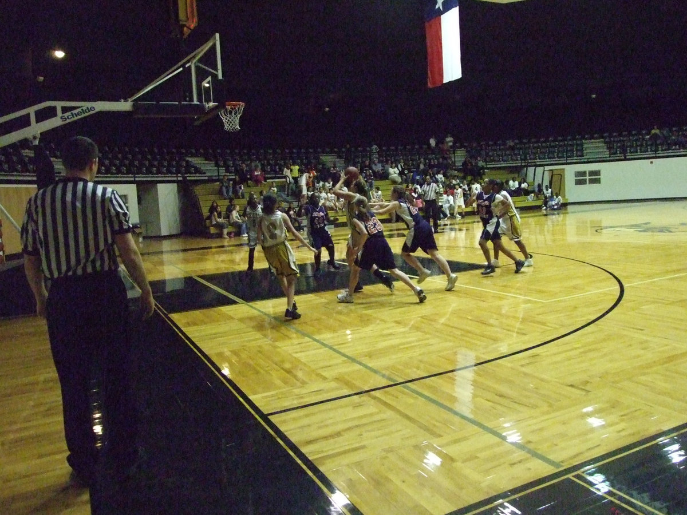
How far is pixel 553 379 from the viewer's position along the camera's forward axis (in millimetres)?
3891

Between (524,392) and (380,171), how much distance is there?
21834 mm

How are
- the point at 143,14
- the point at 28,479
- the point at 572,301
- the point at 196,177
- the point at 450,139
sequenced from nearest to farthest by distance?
the point at 28,479
the point at 572,301
the point at 143,14
the point at 196,177
the point at 450,139

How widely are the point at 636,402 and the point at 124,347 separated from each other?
3.00 meters

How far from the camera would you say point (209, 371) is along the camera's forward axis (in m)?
4.48

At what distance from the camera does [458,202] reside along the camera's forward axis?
22.9m

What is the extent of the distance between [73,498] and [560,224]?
55.7 feet

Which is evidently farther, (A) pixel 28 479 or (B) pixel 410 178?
(B) pixel 410 178

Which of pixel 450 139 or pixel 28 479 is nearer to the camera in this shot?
pixel 28 479

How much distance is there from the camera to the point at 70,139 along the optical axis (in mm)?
2738

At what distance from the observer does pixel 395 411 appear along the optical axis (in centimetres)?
347

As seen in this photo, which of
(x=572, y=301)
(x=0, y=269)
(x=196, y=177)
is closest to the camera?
(x=572, y=301)

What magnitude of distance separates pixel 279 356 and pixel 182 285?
187 inches

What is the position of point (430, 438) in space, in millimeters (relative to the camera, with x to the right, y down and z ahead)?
(481, 1001, 3076)

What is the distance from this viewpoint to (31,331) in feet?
21.1

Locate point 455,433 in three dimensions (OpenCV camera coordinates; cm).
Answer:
(63, 99, 312)

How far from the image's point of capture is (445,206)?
880 inches

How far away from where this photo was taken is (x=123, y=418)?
2840 mm

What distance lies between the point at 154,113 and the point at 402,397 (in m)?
9.06

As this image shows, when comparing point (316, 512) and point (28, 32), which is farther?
point (28, 32)

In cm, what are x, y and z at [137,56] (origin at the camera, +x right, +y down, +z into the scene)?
(-595, -580, 1605)

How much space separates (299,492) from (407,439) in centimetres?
76

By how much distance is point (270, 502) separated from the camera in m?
2.49
